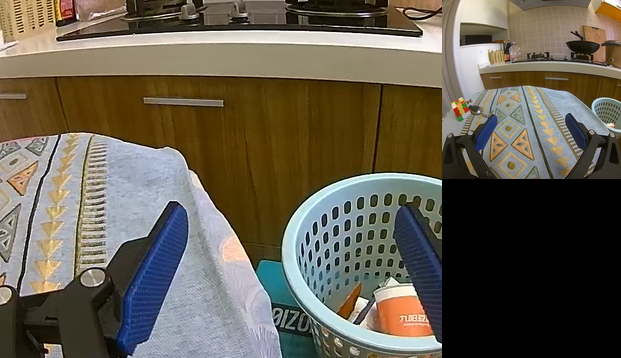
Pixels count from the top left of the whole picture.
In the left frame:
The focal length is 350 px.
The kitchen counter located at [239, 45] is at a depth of 44.1 centimeters.
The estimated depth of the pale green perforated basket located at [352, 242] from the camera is 47.1 centimeters.
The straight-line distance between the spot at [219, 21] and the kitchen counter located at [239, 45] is 15.0 centimeters.
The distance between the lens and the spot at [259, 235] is 65.4 centimeters.
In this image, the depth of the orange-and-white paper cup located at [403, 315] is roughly 36.7 centimeters.
